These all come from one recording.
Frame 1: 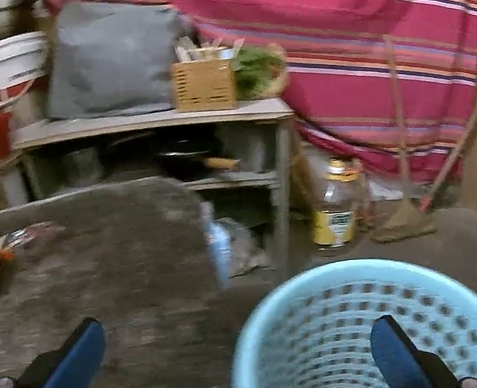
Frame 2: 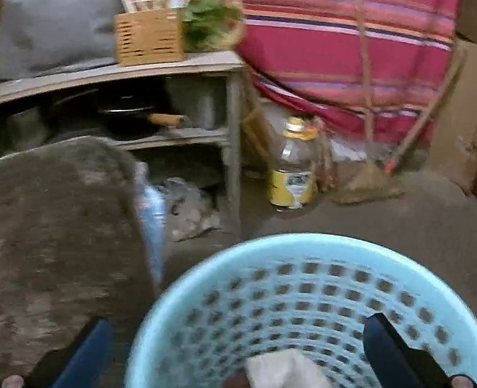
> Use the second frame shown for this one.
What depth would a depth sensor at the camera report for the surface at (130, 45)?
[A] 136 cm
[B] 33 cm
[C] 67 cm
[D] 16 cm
C
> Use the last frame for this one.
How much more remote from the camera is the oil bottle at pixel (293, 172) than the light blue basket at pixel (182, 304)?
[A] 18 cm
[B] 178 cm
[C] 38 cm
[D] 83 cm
D
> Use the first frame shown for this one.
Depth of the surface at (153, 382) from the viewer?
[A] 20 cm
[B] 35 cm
A
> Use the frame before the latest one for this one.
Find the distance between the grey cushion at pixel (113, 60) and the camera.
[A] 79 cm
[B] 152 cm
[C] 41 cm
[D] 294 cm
A
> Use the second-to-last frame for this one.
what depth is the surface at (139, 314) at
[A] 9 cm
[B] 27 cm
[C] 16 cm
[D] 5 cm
B
